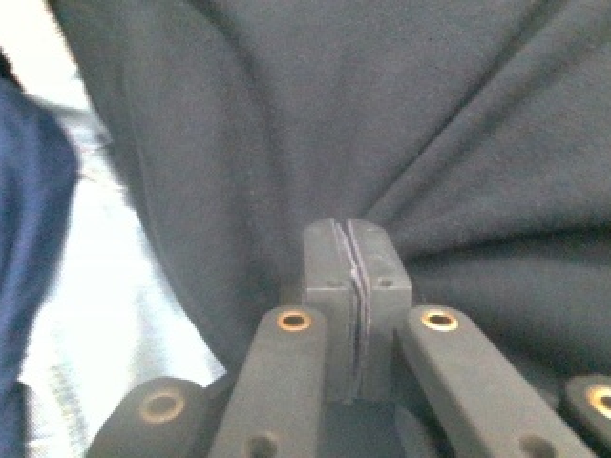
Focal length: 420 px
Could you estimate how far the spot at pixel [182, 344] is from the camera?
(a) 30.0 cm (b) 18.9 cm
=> b
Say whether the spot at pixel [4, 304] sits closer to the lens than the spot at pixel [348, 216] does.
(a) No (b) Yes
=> a
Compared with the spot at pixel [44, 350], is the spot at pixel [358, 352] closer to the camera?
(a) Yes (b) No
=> a
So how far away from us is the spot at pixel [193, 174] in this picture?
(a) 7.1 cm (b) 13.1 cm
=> b
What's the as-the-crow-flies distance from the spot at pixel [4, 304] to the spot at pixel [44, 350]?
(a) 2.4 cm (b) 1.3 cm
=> a
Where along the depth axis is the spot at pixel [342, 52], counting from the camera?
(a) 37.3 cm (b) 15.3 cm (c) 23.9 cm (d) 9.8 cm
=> b
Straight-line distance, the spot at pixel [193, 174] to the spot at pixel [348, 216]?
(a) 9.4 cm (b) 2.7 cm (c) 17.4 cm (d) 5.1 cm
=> d
